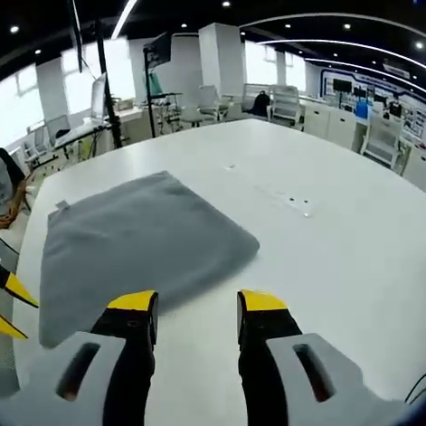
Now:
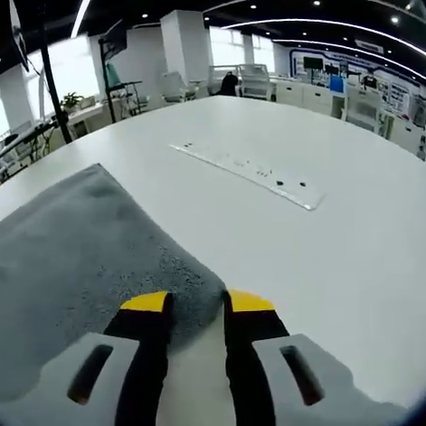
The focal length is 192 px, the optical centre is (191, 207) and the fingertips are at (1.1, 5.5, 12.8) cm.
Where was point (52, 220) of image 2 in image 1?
[134, 207]
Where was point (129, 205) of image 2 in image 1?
[203, 204]
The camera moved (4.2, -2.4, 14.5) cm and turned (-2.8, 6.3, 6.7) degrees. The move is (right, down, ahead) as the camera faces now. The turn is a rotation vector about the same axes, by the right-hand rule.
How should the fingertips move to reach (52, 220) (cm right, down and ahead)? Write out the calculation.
Same point in image 1: (134, 207)
Lens distortion: too large to triangulate
Depth ≈ 23.0 cm
Right of the camera ≈ -20.5 cm
Down from the camera ≈ 1.9 cm
Offset = (right, down, depth) − fingertips = (-20.5, 1.9, 23.0) − (1.1, 5.5, 12.8) = (-21.6, -3.6, 10.2) cm
If I closed now, would that point be between the fingertips? no
